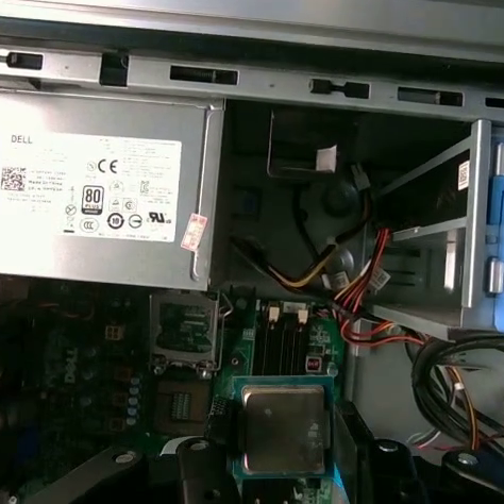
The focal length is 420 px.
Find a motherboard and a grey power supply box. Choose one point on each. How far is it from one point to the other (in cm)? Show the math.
Motherboard: at (131, 368), depth ≈ 30.7 cm
Grey power supply box: at (74, 185), depth ≈ 17.4 cm
Gap in the image plane ≈ 11.3 cm
Depth gap = 30.7 - 17.4 = 13.3 cm
Distance = √(gap in the image plane² + depth gap²) = √(11.3² + 13.3²) = 17.5 cm
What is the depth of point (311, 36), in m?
0.166
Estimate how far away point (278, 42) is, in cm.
16.5
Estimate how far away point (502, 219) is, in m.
0.173
